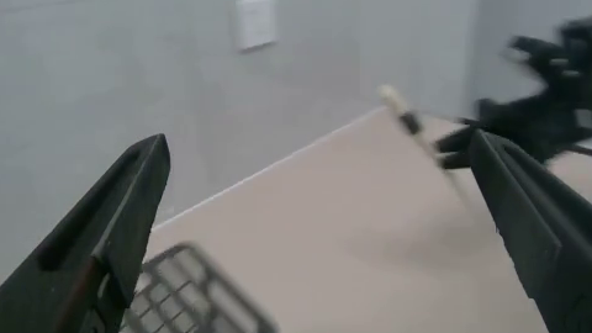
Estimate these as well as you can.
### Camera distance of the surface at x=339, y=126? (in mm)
Somewhere near 1079mm.

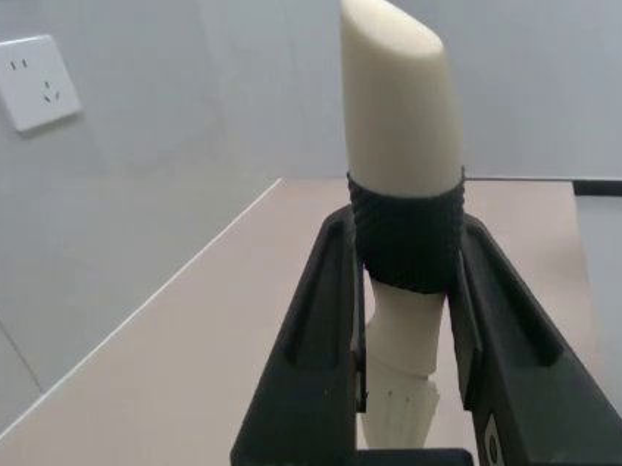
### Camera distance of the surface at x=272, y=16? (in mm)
Somewhere near 969mm.

